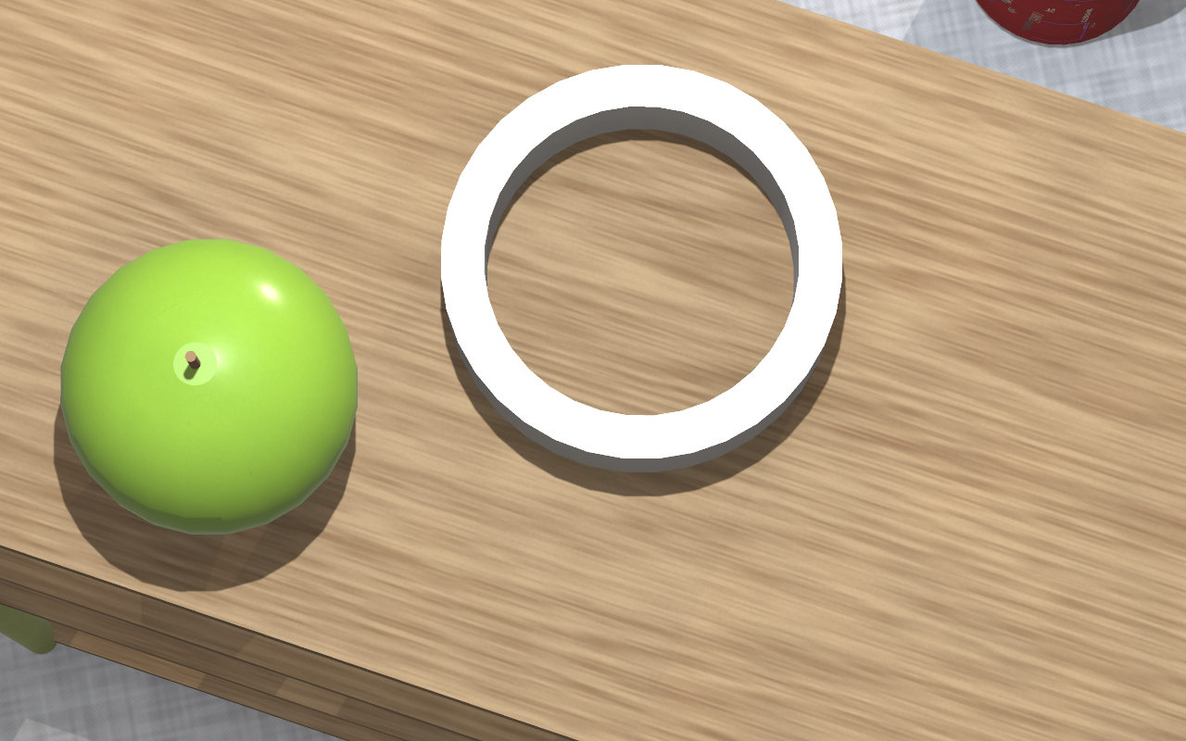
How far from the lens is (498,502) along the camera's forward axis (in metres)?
0.92

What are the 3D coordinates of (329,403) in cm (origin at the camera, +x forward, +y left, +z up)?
(86.9, 6.1, -0.8)

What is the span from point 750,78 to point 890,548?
0.403ft

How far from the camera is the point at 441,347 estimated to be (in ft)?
3.02

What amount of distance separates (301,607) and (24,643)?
414 mm

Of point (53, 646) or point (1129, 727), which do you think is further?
point (53, 646)

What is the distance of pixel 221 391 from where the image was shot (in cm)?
85.4

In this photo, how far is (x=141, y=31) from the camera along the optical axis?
0.93m

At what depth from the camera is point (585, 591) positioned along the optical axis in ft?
2.99

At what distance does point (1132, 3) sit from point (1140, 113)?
1.79 inches

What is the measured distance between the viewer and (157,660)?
1.33 metres

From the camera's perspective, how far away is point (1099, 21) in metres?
1.35

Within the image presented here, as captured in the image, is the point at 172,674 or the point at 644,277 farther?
the point at 172,674

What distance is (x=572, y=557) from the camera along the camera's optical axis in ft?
2.99

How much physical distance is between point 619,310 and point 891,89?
8.8cm

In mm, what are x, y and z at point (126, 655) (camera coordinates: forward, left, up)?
(1334, 167, -102)

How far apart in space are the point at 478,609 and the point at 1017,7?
506 millimetres

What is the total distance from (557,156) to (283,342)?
4.08 inches

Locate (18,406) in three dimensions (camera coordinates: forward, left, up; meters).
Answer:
(0.919, 0.141, -0.009)

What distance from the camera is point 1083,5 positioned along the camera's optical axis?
4.330 ft
